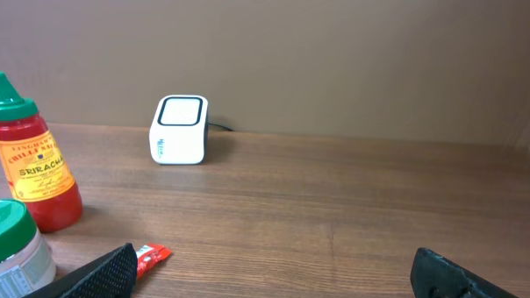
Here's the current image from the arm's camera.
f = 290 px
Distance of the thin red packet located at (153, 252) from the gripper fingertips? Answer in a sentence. Distance from the claw tips to the thin red packet located at (153, 252) is estimated at 258 mm.
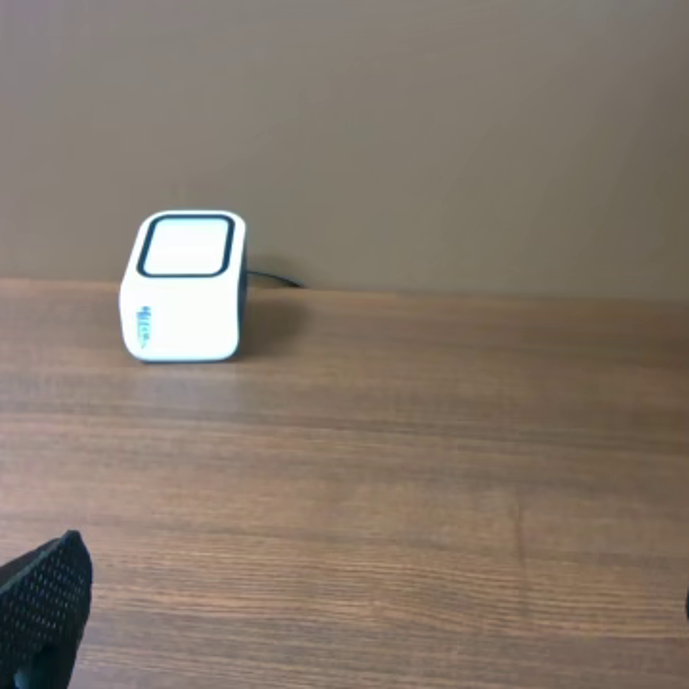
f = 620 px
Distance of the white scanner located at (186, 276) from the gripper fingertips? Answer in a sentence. Distance from the claw tips to the white scanner located at (186, 276) is estimated at 430 mm.
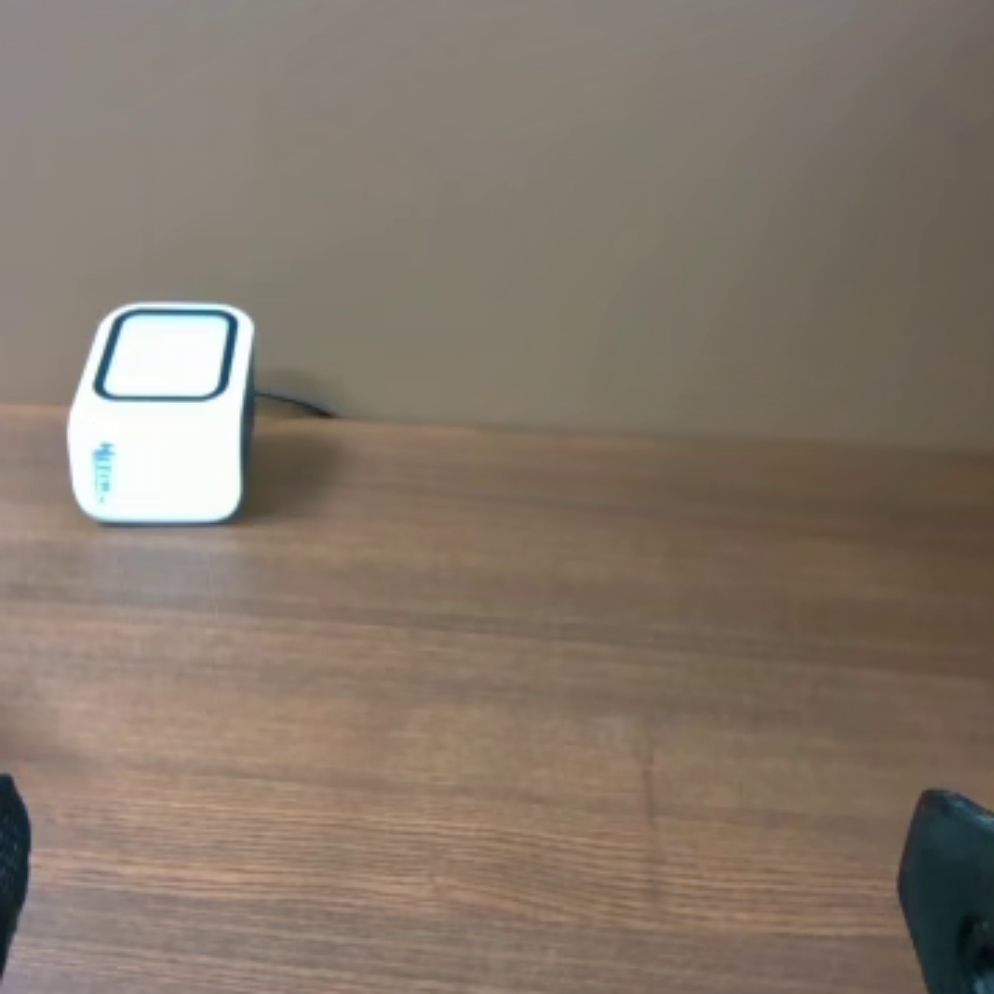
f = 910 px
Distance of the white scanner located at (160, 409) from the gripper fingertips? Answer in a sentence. Distance from the claw tips to the white scanner located at (160, 409) is estimated at 424 mm.
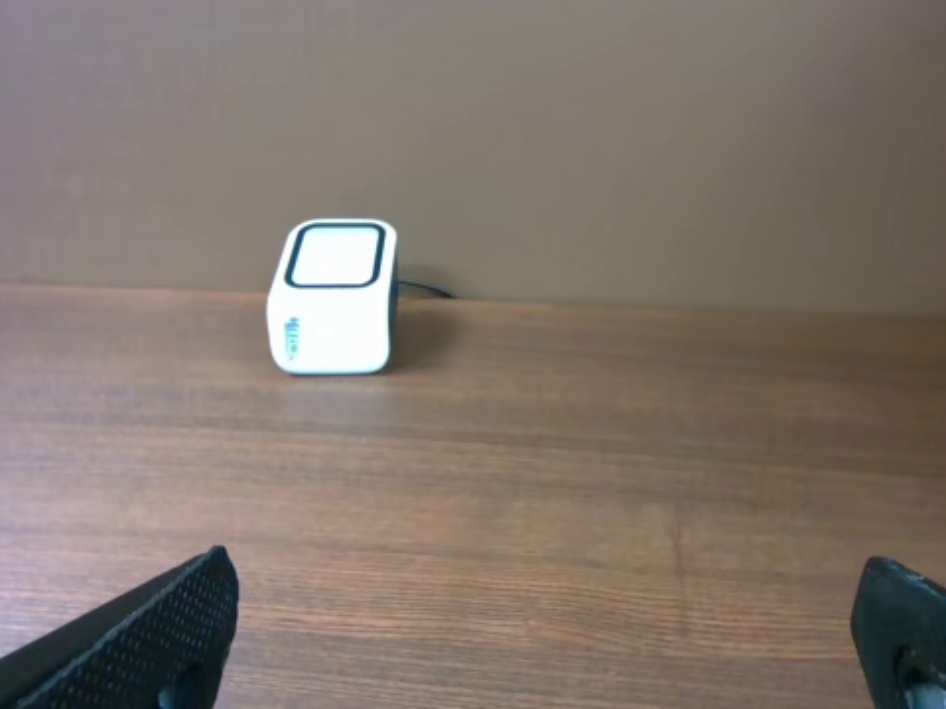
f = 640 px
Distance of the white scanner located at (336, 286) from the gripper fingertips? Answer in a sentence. Distance from the claw tips to the white scanner located at (336, 286) is estimated at 430 mm.
